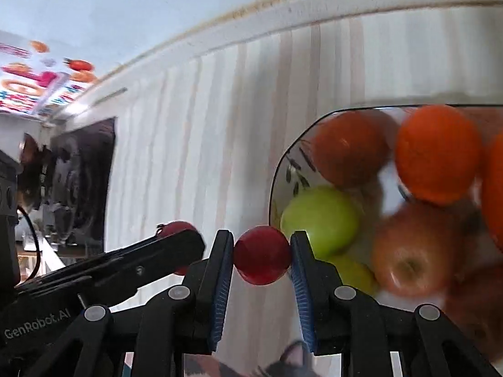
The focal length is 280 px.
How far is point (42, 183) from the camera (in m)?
0.730
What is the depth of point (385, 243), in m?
0.149
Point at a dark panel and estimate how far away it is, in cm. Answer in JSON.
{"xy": [80, 177], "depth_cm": 49.5}
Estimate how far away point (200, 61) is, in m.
0.371
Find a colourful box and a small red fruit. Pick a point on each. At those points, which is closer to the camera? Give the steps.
Colourful box: pixel (35, 79), depth ≈ 47.0 cm
Small red fruit: pixel (263, 255), depth ≈ 11.3 cm
Compare the depths: 11.3 < 47.0
Answer: small red fruit
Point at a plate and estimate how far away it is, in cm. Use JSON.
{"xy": [286, 172], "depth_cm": 23.9}
